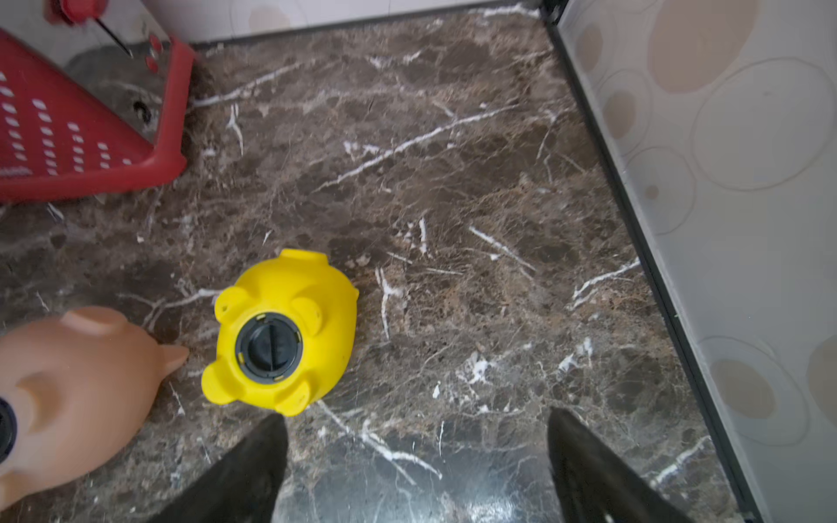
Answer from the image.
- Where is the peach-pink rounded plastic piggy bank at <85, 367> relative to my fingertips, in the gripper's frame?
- The gripper should go 23.0 cm left, 6.4 cm down and 8.5 cm forward.
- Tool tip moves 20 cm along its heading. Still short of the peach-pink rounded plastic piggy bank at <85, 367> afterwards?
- no
